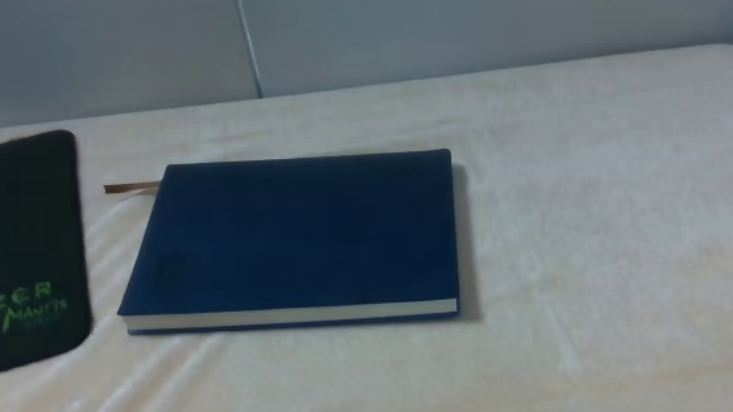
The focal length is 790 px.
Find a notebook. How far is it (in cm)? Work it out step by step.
Location: (328, 240)
Edge pixels: (140, 250), (454, 233)
Size in pixels = √((454 − 140)² + (250 − 233)²) = 314 px
Real size ≈ 20.8 cm
Distance from the camera = focal length × real size ÷ size in pixels = 790 × 20.8 ÷ 314 = 52.3 cm
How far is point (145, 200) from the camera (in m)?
0.597
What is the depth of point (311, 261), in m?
0.509
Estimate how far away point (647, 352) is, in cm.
45.7
